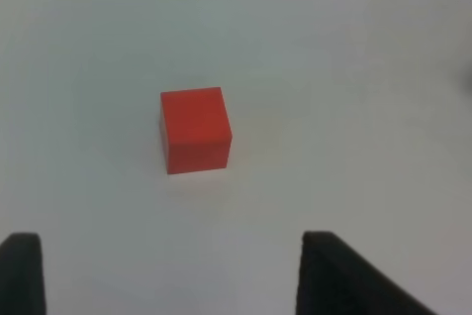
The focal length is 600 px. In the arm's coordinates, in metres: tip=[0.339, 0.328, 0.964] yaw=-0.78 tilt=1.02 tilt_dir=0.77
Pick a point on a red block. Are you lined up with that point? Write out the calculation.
Red block: pixel (195, 128)
Going straight down, the gripper lands: below the image
Offset right in the image ≈ 0.025 m
Offset up in the image ≈ 0.146 m
Image right, in the arm's axes = (cos(yaw), sin(yaw)) = (cos(-0.78), sin(-0.78)) = (0.711, -0.703)
Image up, in the arm's axes = (-sin(yaw), cos(yaw)) = (0.703, 0.711)
Move = offset right × image right + offset up × image up = 0.025 × (0.711, -0.703) + 0.146 × (0.703, 0.711) = (0.120, 0.086) m
Target = tip + move = (0.339, 0.328) + (0.120, 0.086) = (0.459, 0.414) m
Distance to move = √(0.120² + 0.086²) = 0.148 m
Lined up (within 0.02 m)? 0.148 ≥ 0.02, so no
